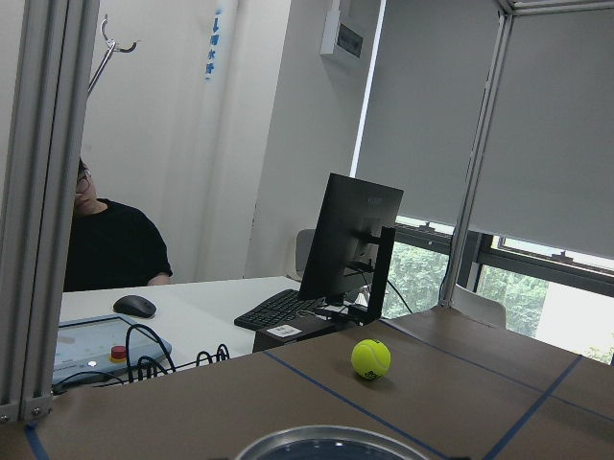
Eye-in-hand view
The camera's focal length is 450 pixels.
Depth comparison of the spot at [188, 116] and the person at [106, 248]: the farther is the spot at [188, 116].
The spot at [177, 97] sits 8.6 feet from the camera.
The spot at [606, 413] has a depth from the camera of 2.7 feet.
Of the spot at [68, 183] and the spot at [370, 314], the shallower in depth is the spot at [68, 183].
Between the spot at [408, 155] and the spot at [280, 31], the one lying at greater depth is the spot at [408, 155].
